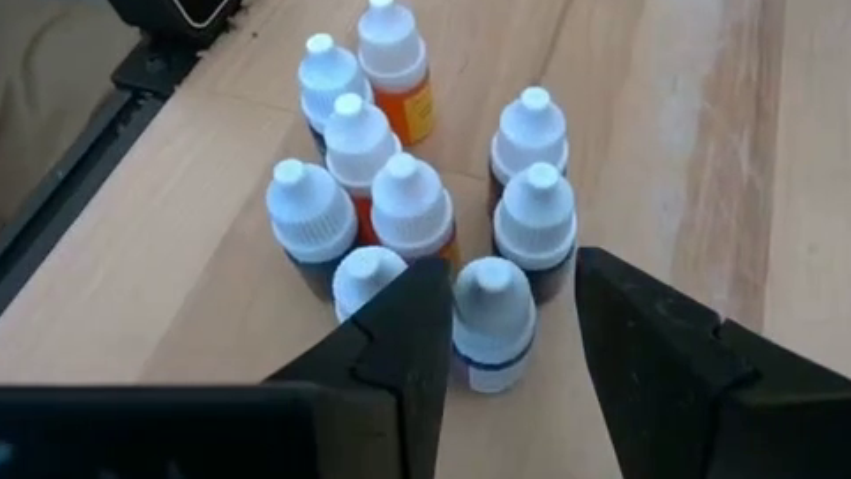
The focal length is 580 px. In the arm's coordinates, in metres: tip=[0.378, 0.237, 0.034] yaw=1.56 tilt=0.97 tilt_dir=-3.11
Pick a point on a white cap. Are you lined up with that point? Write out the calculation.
White cap: at (313, 221)
Where the gripper would land if lowered vertically: (515, 269)
Error right in the image ≈ -0.040 m
Error up in the image ≈ 0.012 m
Image right, in the arm's axes = (cos(yaw), sin(yaw)) = (cos(1.56), sin(1.56)) = (0.011, 1.000)
Image up, in the arm's axes = (-sin(yaw), cos(yaw)) = (-1.000, 0.011)
Move = error right × image right + error up × image up = -0.040 × (0.011, 1.000) + 0.012 × (-1.000, 0.011) = (-0.012, -0.040) m
Target = tip + move = (0.378, 0.237) + (-0.012, -0.040) = (0.366, 0.197) m
Length of the move = √((-0.012)² + (-0.040)²) = 0.042 m
Lined up (within 0.02 m)? 0.042 ≥ 0.02, so no
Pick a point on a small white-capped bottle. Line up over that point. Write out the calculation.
Small white-capped bottle: at (534, 218)
Where the gripper would land if lowered vertically: (515, 269)
Error right in the image ≈ 0.005 m
Error up in the image ≈ 0.010 m
Image right, in the arm's axes = (cos(yaw), sin(yaw)) = (cos(1.56), sin(1.56)) = (0.011, 1.000)
Image up, in the arm's axes = (-sin(yaw), cos(yaw)) = (-1.000, 0.011)
Move = error right × image right + error up × image up = 0.005 × (0.011, 1.000) + 0.010 × (-1.000, 0.011) = (-0.010, 0.005) m
Target = tip + move = (0.378, 0.237) + (-0.010, 0.005) = (0.368, 0.242) m
Length of the move = √((-0.010)² + 0.005²) = 0.011 m
Already lined up (within 0.02 m)? 0.011 < 0.02, so yes
